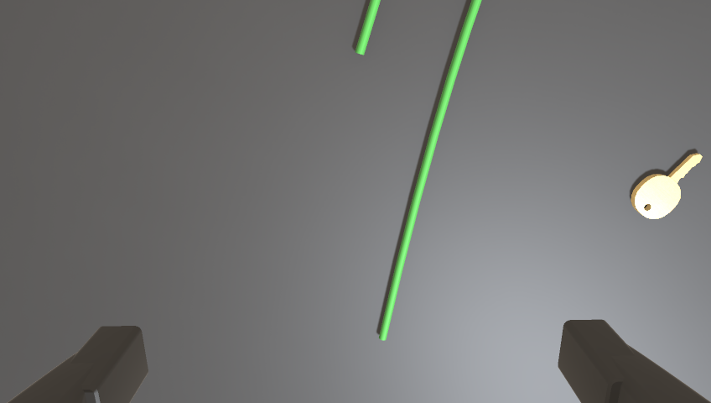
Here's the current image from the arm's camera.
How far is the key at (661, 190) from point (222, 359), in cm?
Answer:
27.6
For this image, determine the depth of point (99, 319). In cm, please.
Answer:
29.2
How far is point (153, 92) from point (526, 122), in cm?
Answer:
19.7
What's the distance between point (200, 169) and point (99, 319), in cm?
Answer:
11.7
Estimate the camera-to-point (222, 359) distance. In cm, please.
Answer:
30.2
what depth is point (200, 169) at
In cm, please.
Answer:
26.3
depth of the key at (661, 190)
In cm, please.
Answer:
26.8
